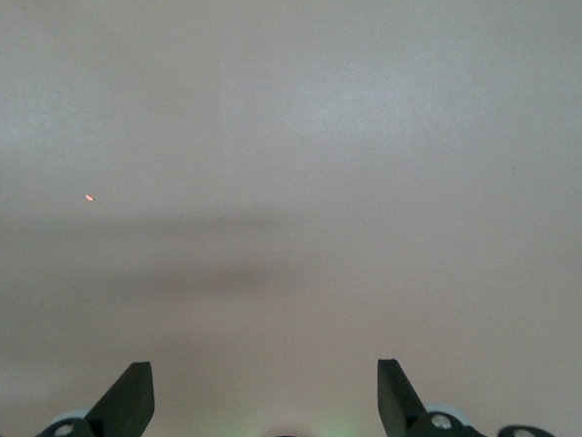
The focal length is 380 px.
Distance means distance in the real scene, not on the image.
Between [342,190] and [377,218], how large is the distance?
75mm

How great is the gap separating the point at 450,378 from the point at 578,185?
1.281ft

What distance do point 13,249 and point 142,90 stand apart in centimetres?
36.3

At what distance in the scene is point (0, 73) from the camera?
61.0cm

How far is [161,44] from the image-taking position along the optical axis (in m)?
0.595

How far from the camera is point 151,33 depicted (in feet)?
1.943

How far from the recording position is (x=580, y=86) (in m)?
0.587

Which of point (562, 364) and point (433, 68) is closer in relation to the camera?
point (433, 68)

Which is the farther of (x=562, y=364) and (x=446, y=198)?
(x=562, y=364)

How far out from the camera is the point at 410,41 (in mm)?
583

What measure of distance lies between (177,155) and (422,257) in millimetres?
440

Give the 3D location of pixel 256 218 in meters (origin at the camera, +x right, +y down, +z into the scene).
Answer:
(-0.058, -0.001, 0.639)

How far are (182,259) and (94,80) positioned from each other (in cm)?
31.9

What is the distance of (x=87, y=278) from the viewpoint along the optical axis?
0.667m

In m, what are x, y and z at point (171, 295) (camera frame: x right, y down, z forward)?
(-0.210, 0.135, 0.667)

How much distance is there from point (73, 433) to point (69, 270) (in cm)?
65.5

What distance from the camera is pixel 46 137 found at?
0.626 m

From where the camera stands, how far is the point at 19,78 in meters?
0.610

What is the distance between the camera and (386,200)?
24.68 inches

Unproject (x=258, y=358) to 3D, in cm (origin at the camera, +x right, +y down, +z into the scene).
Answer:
(-5.9, 25.2, 68.3)

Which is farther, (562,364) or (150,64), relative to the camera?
(562,364)
